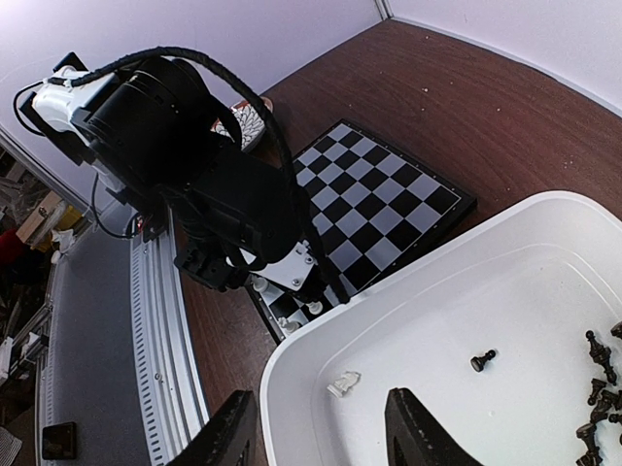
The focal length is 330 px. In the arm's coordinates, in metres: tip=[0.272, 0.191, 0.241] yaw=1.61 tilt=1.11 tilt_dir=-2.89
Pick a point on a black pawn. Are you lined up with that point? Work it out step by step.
Black pawn: pixel (478, 363)
Going straight down, the gripper lands at: (417, 427)
Offset right in the picture ≈ 0.065 m
Offset up in the picture ≈ 0.048 m
Picture right, in the arm's axes = (cos(yaw), sin(yaw)) = (cos(1.61), sin(1.61)) = (-0.039, 0.999)
Picture up, in the arm's axes = (-sin(yaw), cos(yaw)) = (-0.999, -0.039)
Move = offset right × picture right + offset up × picture up = 0.065 × (-0.039, 0.999) + 0.048 × (-0.999, -0.039) = (-0.050, 0.063) m
Goal = tip + move = (0.272, 0.191) + (-0.050, 0.063) = (0.222, 0.254) m
Distance to move = √((-0.050)² + 0.063²) = 0.080 m
Lined up (within 0.02 m)? 0.080 ≥ 0.02, so no
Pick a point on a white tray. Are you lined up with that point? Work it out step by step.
White tray: pixel (519, 286)
Going straight down, the gripper lands at: (417, 427)
Offset right in the picture ≈ 0.124 m
Offset up in the picture ≈ 0.115 m
Picture right, in the arm's axes = (cos(yaw), sin(yaw)) = (cos(1.61), sin(1.61)) = (-0.039, 0.999)
Picture up, in the arm's axes = (-sin(yaw), cos(yaw)) = (-0.999, -0.039)
Move = offset right × picture right + offset up × picture up = 0.124 × (-0.039, 0.999) + 0.115 × (-0.999, -0.039) = (-0.120, 0.119) m
Goal = tip + move = (0.272, 0.191) + (-0.120, 0.119) = (0.152, 0.310) m
Distance to move = √((-0.120)² + 0.119²) = 0.169 m
Lined up (within 0.02 m)? 0.169 ≥ 0.02, so no
